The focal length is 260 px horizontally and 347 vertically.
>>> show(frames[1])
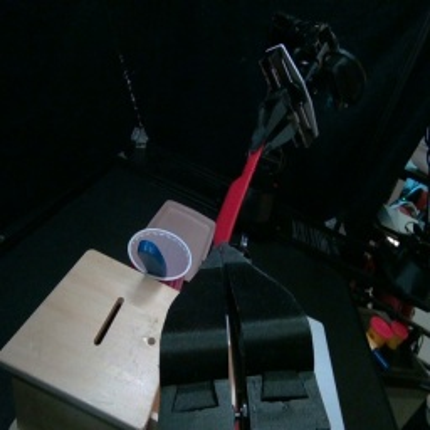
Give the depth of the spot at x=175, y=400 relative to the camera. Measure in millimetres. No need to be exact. approximately 71mm
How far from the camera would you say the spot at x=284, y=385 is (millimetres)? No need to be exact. approximately 73mm
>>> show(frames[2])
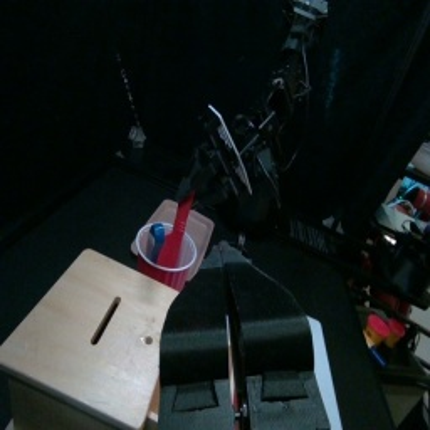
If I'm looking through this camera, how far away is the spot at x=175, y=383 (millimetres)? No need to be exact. approximately 72mm
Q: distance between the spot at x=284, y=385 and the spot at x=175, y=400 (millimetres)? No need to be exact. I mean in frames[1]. approximately 30mm
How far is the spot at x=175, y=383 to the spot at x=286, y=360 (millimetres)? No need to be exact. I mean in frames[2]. approximately 31mm
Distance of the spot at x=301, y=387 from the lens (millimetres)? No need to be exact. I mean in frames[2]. approximately 73mm
